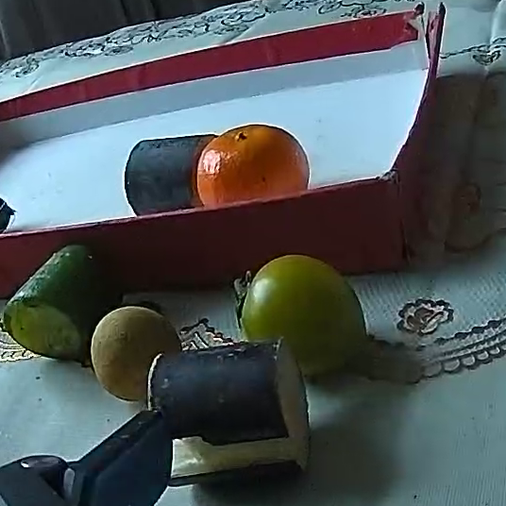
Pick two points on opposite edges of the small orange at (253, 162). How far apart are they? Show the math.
Physical size ≈ 4.3 cm
Endpoints: (195, 170), (305, 155)
Size in pixels = √((305 − 195)² + (170 − 155)²) = 111 px
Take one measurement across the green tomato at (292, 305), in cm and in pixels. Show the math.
Physical size ≈ 3.6 cm
Endpoints: (251, 279), (362, 348)
Size in pixels = √((362 − 251)² + (348 − 279)²) = 131 px
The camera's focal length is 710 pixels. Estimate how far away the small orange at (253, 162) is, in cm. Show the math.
Distance = focal length × physical size ÷ size in pixels = 710 × 4.3 ÷ 111 = 27.5 cm
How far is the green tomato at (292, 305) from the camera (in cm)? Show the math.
Distance = focal length × physical size ÷ size in pixels = 710 × 3.6 ÷ 131 = 19.5 cm
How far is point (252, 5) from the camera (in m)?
0.642
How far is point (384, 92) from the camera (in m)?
0.362
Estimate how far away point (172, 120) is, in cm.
40.3
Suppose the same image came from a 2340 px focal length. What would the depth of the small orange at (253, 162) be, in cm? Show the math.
Distance = focal length × physical size ÷ size in pixels = 2340 × 4.3 ÷ 111 = 90.6 cm
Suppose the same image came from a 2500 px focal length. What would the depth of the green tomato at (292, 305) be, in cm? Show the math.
Distance = focal length × physical size ÷ size in pixels = 2500 × 3.6 ÷ 131 = 68.7 cm
